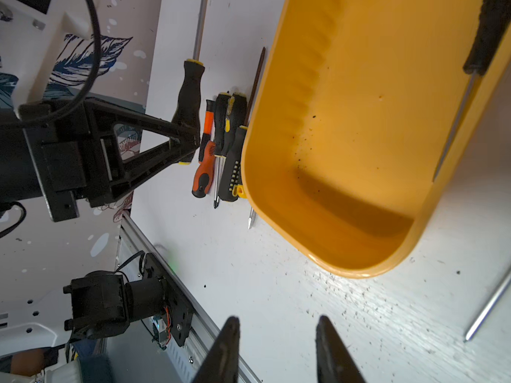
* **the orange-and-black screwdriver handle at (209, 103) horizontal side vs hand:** left
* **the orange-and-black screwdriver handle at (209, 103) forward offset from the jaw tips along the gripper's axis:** 31.7 cm
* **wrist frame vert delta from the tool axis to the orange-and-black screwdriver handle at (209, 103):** 2.5 cm up
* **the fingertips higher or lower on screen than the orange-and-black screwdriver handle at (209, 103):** lower
